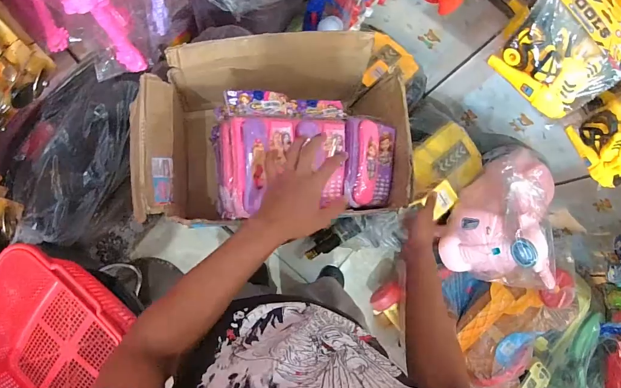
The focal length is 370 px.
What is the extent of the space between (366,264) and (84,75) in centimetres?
123.7

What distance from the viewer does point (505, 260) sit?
945mm

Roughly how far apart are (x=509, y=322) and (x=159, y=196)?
3.642 ft

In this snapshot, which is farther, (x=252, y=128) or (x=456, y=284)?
(x=456, y=284)

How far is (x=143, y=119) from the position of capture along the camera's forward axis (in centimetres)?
61.1

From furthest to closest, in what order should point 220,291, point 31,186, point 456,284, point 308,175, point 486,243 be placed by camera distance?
point 456,284, point 486,243, point 31,186, point 308,175, point 220,291

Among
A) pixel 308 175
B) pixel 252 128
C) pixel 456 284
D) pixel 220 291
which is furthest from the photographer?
pixel 456 284

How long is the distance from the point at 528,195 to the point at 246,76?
75.9 cm

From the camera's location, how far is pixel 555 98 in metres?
0.62

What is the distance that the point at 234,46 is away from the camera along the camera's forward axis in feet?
2.16

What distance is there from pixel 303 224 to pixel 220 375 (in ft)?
0.77

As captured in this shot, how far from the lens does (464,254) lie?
1067 mm

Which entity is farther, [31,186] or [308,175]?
[31,186]

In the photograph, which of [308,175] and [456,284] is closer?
[308,175]

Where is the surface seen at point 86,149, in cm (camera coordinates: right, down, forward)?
(-59.2, -14.1, 86.9)

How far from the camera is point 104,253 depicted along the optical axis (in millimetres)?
1195

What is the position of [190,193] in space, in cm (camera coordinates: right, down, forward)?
(-26.7, -0.4, 80.6)

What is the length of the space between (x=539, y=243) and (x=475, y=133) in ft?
2.34

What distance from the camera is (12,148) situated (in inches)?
31.94

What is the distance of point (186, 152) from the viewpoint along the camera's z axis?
0.81m

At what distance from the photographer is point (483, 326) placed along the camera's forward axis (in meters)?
1.08

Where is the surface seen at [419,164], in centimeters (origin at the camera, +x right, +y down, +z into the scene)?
(36.4, -10.4, 120.3)

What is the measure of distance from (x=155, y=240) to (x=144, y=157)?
30.75 inches
